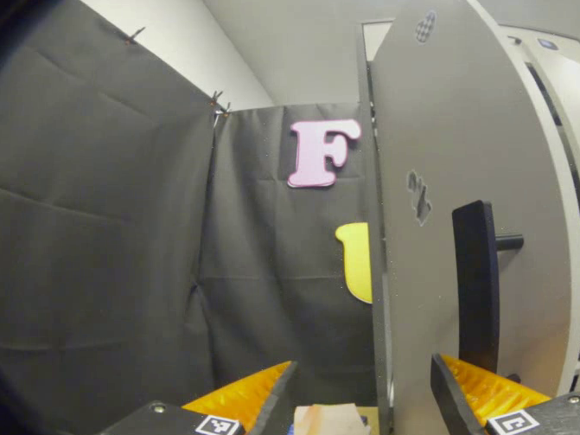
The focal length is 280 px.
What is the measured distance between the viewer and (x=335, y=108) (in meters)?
1.099

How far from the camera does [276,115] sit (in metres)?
1.155

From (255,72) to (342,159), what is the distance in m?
2.201

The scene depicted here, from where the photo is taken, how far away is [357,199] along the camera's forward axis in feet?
3.142

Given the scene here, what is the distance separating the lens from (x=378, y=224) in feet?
1.143

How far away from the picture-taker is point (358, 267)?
859mm

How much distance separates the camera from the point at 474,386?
79mm

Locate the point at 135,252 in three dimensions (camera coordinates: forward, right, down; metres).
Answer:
(0.743, -0.480, 0.114)

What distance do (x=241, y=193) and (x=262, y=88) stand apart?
7.227 feet

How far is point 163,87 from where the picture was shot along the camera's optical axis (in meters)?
0.906

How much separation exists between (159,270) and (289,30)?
7.739 ft

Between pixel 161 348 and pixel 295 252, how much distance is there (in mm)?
597

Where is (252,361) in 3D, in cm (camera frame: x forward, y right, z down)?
(87.9, -16.6, 58.1)

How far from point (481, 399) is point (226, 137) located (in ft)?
4.124

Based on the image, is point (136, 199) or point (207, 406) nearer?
point (207, 406)

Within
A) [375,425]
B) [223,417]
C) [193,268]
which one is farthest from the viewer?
[193,268]

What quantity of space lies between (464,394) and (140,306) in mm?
851

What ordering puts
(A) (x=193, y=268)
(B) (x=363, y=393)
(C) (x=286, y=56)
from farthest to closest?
(C) (x=286, y=56) → (A) (x=193, y=268) → (B) (x=363, y=393)

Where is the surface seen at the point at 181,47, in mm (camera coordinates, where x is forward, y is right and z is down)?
(1481, -852, -1314)

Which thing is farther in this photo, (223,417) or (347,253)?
(347,253)

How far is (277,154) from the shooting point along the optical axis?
42.94 inches

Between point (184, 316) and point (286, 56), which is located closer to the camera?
point (184, 316)

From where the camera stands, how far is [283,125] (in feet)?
3.704
